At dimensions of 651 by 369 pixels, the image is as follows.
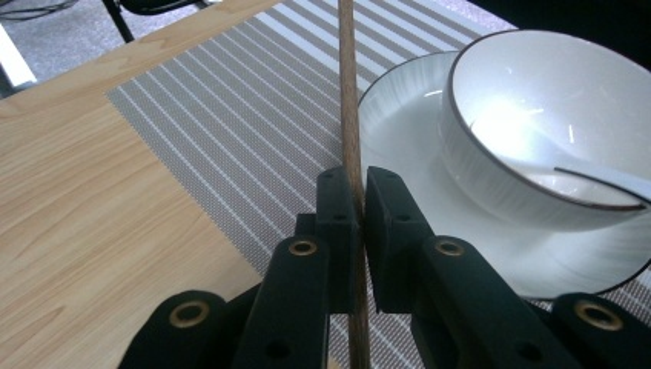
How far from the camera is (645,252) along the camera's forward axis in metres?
0.162

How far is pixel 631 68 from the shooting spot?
172 millimetres

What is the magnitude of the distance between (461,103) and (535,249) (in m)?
0.092

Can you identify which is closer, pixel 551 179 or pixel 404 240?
pixel 404 240

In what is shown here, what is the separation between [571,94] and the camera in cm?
18.4

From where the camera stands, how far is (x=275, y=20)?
1.030 ft

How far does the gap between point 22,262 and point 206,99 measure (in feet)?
0.506

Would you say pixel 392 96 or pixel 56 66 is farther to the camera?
pixel 56 66

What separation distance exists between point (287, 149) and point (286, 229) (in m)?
0.061

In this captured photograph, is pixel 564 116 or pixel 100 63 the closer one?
pixel 564 116

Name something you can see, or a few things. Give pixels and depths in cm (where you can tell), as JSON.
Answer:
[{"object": "white bowl", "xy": [538, 116], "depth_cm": 19.1}, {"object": "thin brown chopstick", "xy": [347, 93]}, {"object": "striped placemat", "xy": [254, 99], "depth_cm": 25.9}, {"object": "white spoon", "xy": [607, 179], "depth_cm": 13.9}, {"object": "white saucer", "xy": [399, 108], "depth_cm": 23.7}]

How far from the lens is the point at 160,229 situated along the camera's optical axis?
20.0 cm

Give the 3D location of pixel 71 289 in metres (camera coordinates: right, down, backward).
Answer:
(-0.139, 0.058, -0.182)

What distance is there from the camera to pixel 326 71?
275 millimetres

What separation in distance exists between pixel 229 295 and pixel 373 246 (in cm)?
11.9

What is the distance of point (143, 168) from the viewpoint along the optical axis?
22.5 centimetres

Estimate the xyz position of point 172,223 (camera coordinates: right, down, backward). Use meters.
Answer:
(-0.093, 0.024, -0.203)

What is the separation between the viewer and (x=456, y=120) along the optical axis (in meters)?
0.151
